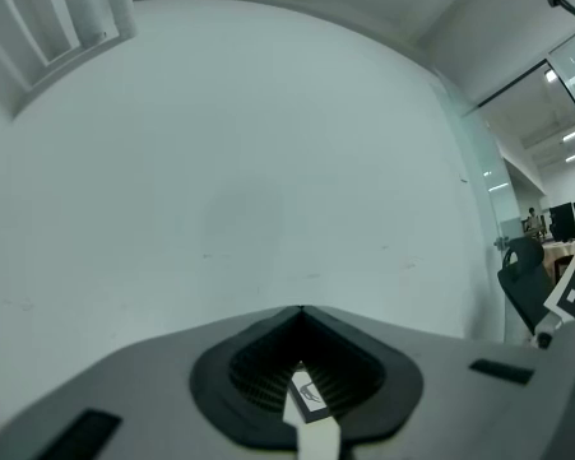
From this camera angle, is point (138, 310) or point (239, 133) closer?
point (138, 310)

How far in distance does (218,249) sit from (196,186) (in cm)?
17.5

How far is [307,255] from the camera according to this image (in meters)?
0.526

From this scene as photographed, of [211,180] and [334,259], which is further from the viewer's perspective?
[334,259]

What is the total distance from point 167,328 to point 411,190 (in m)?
0.926

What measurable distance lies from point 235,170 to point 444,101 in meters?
1.602

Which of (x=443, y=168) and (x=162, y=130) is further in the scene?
(x=443, y=168)

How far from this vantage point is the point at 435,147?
2.631 feet

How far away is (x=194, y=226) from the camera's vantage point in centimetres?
46.1

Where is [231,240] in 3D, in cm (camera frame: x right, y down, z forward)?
(-14.2, 2.7, 48.1)

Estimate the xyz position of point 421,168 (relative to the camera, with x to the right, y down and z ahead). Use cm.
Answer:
(60.5, -27.0, 72.8)

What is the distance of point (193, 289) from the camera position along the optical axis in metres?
0.437

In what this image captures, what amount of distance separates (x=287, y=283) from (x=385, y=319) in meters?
0.354

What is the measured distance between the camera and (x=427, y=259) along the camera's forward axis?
0.648 meters

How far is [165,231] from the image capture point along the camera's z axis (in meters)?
0.440

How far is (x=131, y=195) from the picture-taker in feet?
1.396

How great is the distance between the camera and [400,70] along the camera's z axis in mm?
882

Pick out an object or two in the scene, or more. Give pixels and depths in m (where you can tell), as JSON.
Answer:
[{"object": "narrow white strip", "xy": [310, 410]}, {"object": "plain white wall", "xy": [221, 181], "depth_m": 0.496}]
